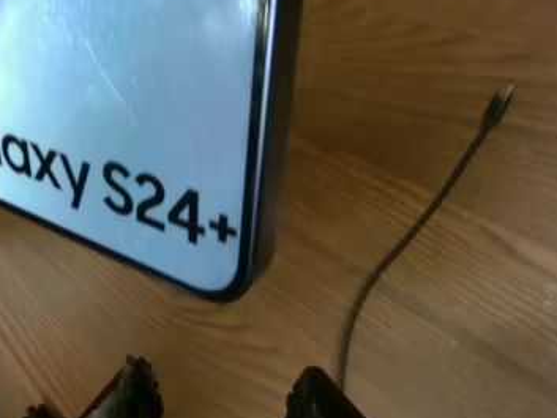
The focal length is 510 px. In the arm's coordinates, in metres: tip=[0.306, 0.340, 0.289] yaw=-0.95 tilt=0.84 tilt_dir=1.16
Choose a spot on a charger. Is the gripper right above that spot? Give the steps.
Charger: pixel (497, 108)
Spot straight below the gripper: (455, 358)
Error right in the picture ≈ 0.045 m
Error up in the picture ≈ 0.171 m
Picture right, in the arm's axes = (cos(yaw), sin(yaw)) = (cos(-0.95), sin(-0.95)) = (0.582, -0.813)
Picture up, in the arm's axes = (-sin(yaw), cos(yaw)) = (0.813, 0.582)
Move = error right · picture right + error up · picture up = 0.045 · (0.582, -0.813) + 0.171 · (0.813, 0.582) = (0.165, 0.063) m
New position = tip + move = (0.306, 0.340) + (0.165, 0.063) = (0.471, 0.403) m
Length of the move = √(0.165² + 0.063²) = 0.177 m
Lined up (within 0.02 m)? 0.177 ≥ 0.02, so no
